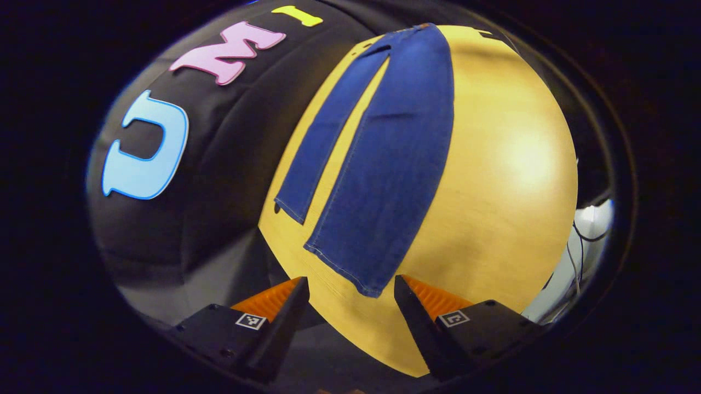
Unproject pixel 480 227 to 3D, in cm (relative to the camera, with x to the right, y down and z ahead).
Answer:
(14.3, 3.4, 15.2)

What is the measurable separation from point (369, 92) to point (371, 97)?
31 mm

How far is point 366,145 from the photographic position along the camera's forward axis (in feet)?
0.99

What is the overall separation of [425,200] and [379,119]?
19.7 centimetres

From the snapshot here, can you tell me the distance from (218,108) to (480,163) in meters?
0.57

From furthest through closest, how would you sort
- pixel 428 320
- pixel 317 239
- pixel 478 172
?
pixel 317 239
pixel 478 172
pixel 428 320

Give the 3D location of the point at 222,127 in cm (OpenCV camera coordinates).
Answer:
(-34.6, -22.7, 34.5)

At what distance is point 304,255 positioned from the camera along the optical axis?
360mm

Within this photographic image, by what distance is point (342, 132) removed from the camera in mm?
374

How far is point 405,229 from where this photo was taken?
8.54 inches

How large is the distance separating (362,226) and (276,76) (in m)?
0.57

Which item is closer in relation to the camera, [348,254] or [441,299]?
[441,299]

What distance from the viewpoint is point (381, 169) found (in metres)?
0.26

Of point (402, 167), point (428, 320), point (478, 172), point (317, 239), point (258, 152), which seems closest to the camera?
point (428, 320)

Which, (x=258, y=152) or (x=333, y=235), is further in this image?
(x=258, y=152)

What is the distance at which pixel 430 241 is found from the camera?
192mm

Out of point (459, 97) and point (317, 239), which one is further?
point (317, 239)

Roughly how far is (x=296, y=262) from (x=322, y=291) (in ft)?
0.37

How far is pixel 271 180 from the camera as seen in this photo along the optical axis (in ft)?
1.99

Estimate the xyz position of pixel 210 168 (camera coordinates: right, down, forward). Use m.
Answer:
(-0.390, -0.102, 0.368)

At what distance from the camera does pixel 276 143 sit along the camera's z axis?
55.4 cm

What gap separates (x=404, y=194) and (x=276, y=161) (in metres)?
0.52

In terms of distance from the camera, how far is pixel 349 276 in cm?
25.9
